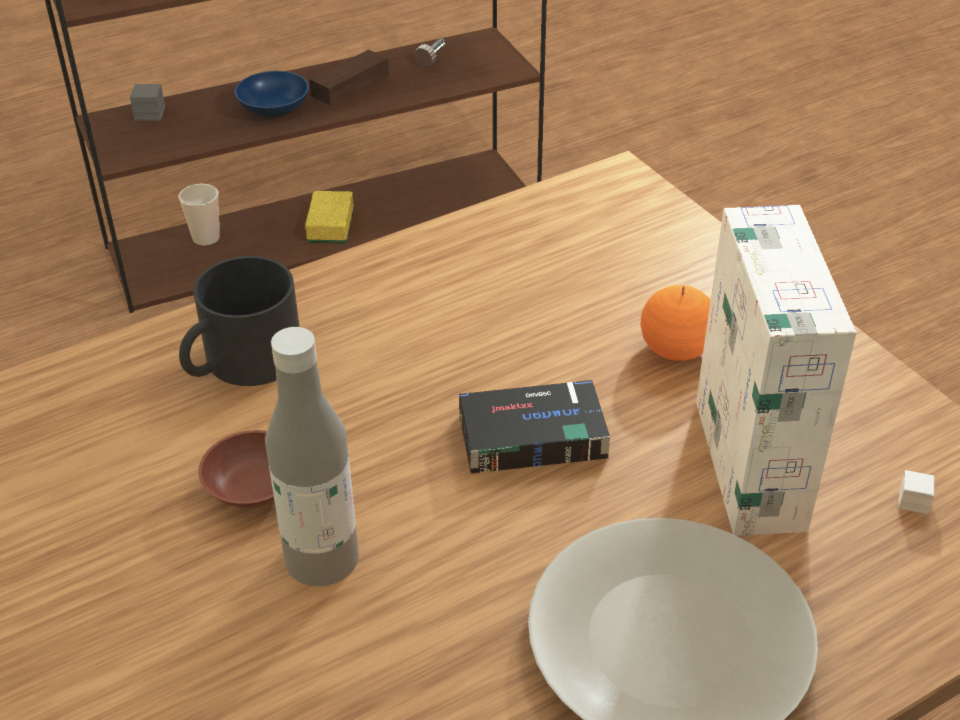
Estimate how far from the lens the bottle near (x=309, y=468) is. 94.2 centimetres.
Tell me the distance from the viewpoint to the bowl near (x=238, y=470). 112.1 centimetres.
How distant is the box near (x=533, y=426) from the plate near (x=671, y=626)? 22.1 centimetres.
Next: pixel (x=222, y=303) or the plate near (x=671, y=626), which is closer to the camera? The plate near (x=671, y=626).
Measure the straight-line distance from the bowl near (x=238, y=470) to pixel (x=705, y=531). 40.0 centimetres.
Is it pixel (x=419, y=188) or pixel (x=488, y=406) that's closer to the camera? Pixel (x=488, y=406).
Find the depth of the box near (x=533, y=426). 112.5 centimetres.
